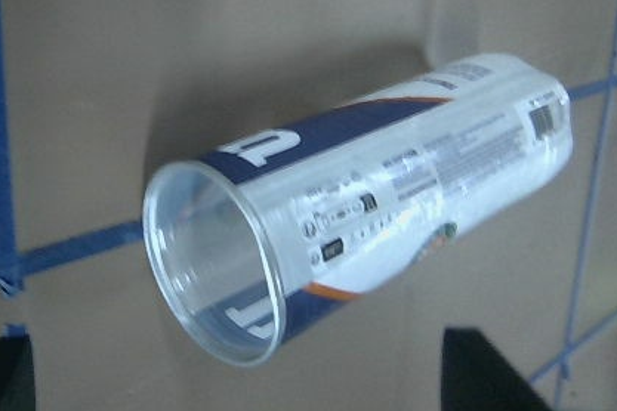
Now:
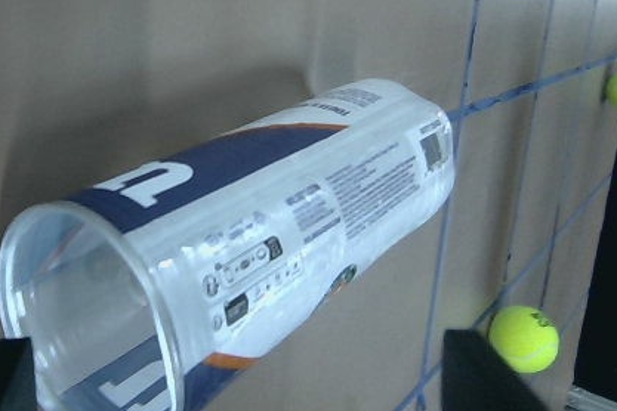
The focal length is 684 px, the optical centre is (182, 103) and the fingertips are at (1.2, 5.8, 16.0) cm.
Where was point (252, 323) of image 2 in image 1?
[347, 262]
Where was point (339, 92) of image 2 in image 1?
[452, 67]
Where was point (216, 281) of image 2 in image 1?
[314, 226]
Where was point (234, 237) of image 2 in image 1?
[332, 191]
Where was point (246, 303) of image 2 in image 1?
[341, 246]
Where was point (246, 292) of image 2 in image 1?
[342, 237]
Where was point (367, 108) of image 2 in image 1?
[476, 82]
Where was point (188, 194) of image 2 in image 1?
[295, 156]
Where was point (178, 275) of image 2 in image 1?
[281, 220]
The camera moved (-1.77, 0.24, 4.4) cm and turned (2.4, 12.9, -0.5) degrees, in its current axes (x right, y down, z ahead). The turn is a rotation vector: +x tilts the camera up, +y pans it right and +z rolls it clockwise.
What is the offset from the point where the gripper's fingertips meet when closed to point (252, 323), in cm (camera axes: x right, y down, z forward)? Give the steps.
Match in image 1: (347, 262)
Lens distortion: small
Without the rotation = (347, 262) rotated by (-2.4, -12.9, 0.5) degrees = (189, 288)
Shift in x = 189 - 252 = -63 px
Pixels from centre = 189 - 182 = 7 px
Depth = (focal length * move right - pixels from centre * move ahead) / shift = (684 * (-1.77) - 7 * 4.4) / (-63) = (-1210.68 - 30.8) / (-63) = -1241.48 / (-63) = 19.7 cm
Right of the camera = (x - centre x) * depth / focal length = (252 - 182) * 19.7 / 684 = 2.0 cm
Down from the camera = (y - centre y) * depth / focal length = (323 - 103) * 19.7 / 684 = 6.3 cm
Offset = (right, down, depth) - fingertips = (2.0, 6.3, 19.7) - (1.2, 5.8, 16.0) = (0.8, 0.5, 3.7) cm
Would the fingertips close on that exact spot? no
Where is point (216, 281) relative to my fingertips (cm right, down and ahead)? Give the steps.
Match in image 1: (314, 226)
Lens distortion: small
Without the rotation = (314, 226) rotated by (-2.4, -12.9, 0.5) degrees = (158, 254)
Shift in x = 158 - 216 = -58 px
Pixels from centre = 158 - 182 = -24 px
Depth = (focal length * move right - pixels from centre * move ahead) / shift = (684 * (-1.77) - (-24) * 4.4) / (-58) = (-1210.68 - (-105.6)) / (-58) = -1105.08 / (-58) = 19.1 cm
Right of the camera = (x - centre x) * depth / focal length = (216 - 182) * 19.1 / 684 = 0.9 cm
Down from the camera = (y - centre y) * depth / focal length = (281 - 103) * 19.1 / 684 = 5.0 cm
Offset = (right, down, depth) - fingertips = (0.9, 5.0, 19.1) - (1.2, 5.8, 16.0) = (-0.3, -0.8, 3.1) cm
Would the fingertips close on that exact spot? no
